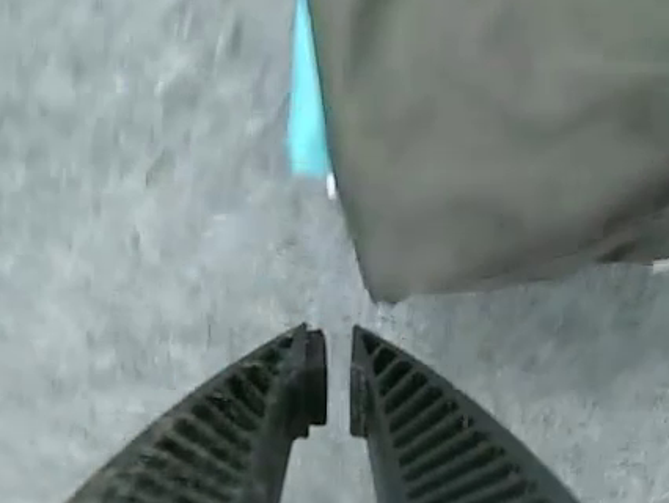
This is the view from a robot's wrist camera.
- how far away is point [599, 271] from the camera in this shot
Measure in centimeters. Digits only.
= 31.4
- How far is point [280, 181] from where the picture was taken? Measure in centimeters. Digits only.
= 30.6
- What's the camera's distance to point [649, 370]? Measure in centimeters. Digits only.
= 31.2
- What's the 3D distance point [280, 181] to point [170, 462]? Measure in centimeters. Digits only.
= 21.7
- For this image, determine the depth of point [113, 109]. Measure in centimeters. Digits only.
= 30.5
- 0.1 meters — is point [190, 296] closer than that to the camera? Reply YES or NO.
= NO.
